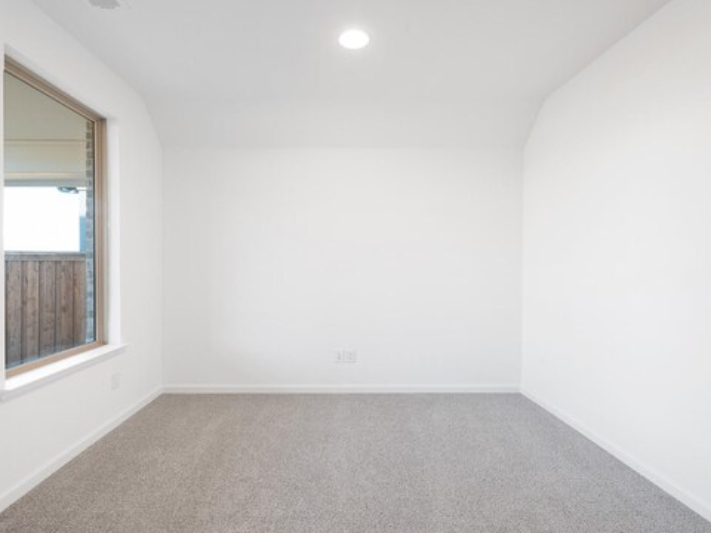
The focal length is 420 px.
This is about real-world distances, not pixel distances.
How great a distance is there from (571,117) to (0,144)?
11.3 ft

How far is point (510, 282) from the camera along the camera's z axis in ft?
12.7

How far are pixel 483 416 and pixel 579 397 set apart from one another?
2.21 ft

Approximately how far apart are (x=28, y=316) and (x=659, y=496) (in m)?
3.48

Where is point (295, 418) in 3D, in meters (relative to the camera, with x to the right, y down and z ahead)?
(-0.45, 1.13, 3.14)

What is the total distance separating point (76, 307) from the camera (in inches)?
109

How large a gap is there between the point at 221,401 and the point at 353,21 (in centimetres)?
294

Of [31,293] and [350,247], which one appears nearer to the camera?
[31,293]

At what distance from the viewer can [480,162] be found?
3.84m

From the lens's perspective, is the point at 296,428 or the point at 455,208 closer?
the point at 296,428

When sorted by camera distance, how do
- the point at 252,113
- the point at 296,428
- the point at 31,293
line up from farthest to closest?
the point at 252,113 → the point at 296,428 → the point at 31,293

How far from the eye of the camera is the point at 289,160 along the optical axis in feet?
12.4

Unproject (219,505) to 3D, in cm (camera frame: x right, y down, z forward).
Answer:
(-65, 114, 199)

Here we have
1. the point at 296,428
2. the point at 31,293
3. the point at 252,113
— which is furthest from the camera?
the point at 252,113

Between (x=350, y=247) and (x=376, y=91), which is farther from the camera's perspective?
(x=350, y=247)

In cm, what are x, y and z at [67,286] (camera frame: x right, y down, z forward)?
(-191, 13, 273)

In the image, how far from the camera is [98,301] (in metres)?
2.93

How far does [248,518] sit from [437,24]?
2673 millimetres

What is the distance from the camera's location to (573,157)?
3.07 meters

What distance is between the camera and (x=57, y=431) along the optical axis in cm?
228

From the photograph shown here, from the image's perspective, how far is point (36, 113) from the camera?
2.40 meters

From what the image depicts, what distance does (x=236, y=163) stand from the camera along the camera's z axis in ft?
12.3

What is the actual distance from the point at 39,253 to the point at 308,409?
214 centimetres
